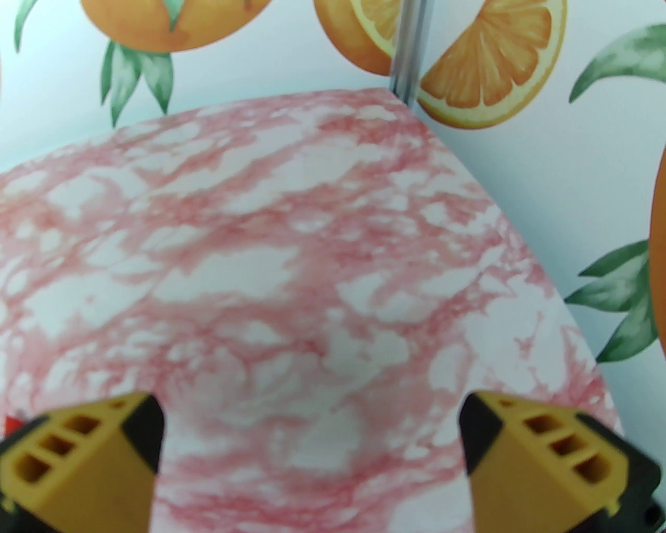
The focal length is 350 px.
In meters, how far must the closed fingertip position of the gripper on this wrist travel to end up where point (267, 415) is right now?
0.12

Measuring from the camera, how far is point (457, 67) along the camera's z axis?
1.219 feet

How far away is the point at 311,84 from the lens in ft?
1.48

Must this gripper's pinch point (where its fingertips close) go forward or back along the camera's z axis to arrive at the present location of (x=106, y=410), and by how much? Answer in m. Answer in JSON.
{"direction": "back", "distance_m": 0.018}

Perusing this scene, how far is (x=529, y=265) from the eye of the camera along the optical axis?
270 mm

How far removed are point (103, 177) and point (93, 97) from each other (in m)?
0.15

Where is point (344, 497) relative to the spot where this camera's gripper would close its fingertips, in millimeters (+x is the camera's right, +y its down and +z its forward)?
(16, 92, 69)

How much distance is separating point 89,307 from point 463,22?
0.50m

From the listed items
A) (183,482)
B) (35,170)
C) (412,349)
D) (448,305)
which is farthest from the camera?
(35,170)

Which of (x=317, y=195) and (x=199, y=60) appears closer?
(x=317, y=195)

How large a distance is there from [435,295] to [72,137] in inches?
19.63

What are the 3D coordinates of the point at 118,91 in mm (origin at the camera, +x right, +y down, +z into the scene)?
(-257, -211, 367)

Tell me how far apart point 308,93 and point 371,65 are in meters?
0.11

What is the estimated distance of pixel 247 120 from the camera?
1.267 feet

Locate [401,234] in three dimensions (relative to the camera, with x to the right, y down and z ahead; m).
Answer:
(0.074, -0.014, 0.284)

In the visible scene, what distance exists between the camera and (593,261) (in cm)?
24.1

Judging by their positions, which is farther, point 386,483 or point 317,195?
point 317,195

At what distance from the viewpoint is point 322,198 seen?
0.31m

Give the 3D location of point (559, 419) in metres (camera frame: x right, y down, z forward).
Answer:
(0.062, 0.042, 0.061)

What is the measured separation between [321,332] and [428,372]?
7.7 cm

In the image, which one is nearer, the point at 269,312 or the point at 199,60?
the point at 269,312

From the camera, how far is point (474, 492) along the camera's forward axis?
0.241 feet

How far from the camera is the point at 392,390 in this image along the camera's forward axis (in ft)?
0.66

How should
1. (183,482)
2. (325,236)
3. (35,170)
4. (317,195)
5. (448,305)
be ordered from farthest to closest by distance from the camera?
(35,170) > (317,195) > (325,236) > (448,305) > (183,482)

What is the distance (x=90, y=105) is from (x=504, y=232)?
0.52 meters

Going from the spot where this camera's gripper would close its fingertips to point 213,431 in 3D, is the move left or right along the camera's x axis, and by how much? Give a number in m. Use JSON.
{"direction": "left", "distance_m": 0.062}

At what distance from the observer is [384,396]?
200 mm
